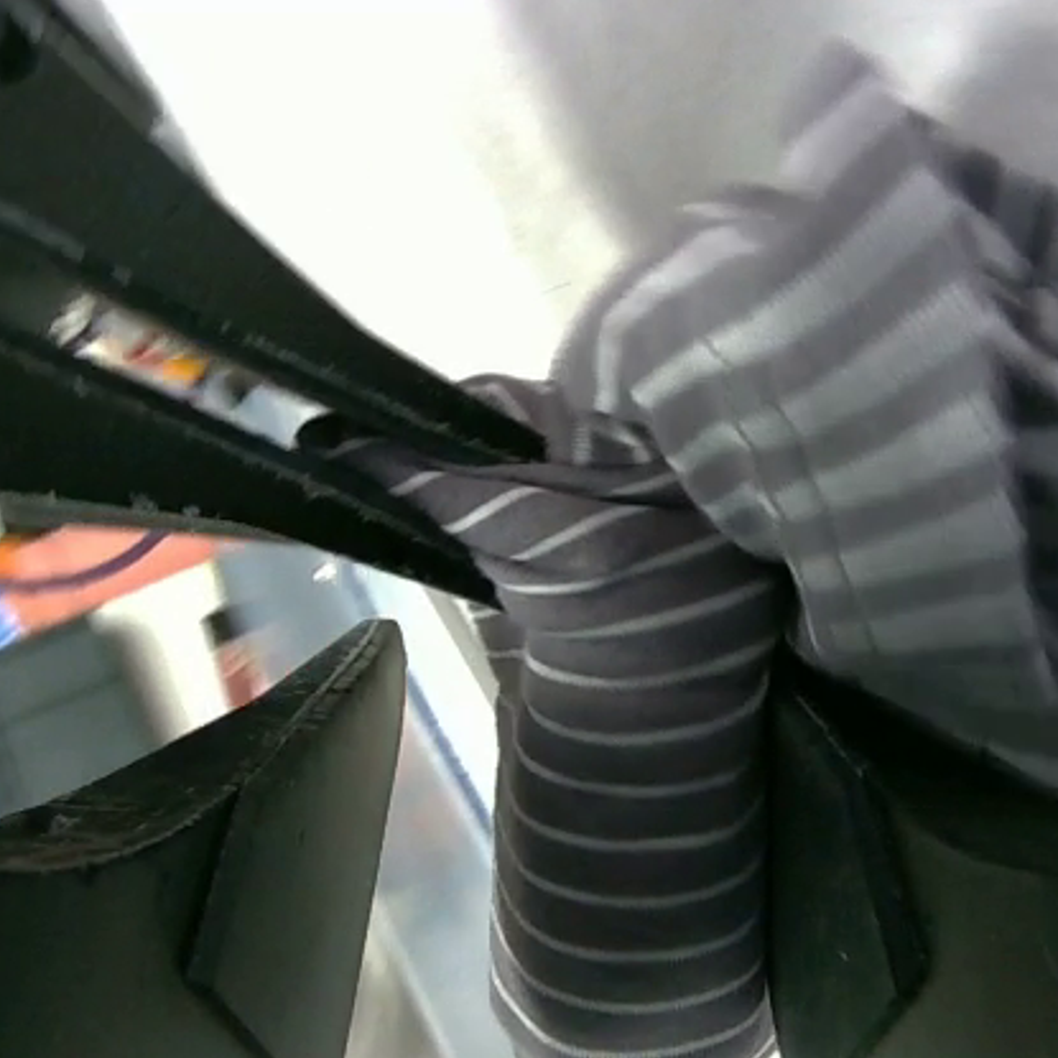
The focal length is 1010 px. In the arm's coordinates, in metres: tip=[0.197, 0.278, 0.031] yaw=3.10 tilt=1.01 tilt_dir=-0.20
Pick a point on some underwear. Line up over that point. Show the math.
Underwear: pixel (633, 783)
Going straight down, the gripper lands at: (678, 561)
Gap right in the image ≈ 0.035 m (measured in the arm's xy plane; from this camera angle, the point appears left of the landing spot)
Gap up in the image ≈ 0.012 m (measured in the arm's xy plane; from this camera angle, the point appears below the landing spot)
Image right, in the arm's axes = (cos(yaw), sin(yaw)) = (cos(3.10), sin(3.10)) = (-0.999, 0.042)
Image up, in the arm's axes = (-sin(yaw), cos(yaw)) = (-0.042, -0.999)
Move = gap right * image right + gap up * image up = 0.035 * (-0.999, 0.042) + 0.012 * (-0.042, -0.999) = (-0.035, -0.011) m
Target = tip + move = (0.197, 0.278) + (-0.035, -0.011) = (0.162, 0.267) m
Distance to move = sqrt((-0.035)^2 + (-0.011)^2) = 0.037 m
Lined up already (within 0.02 m)? 0.037 >= 0.02, so no
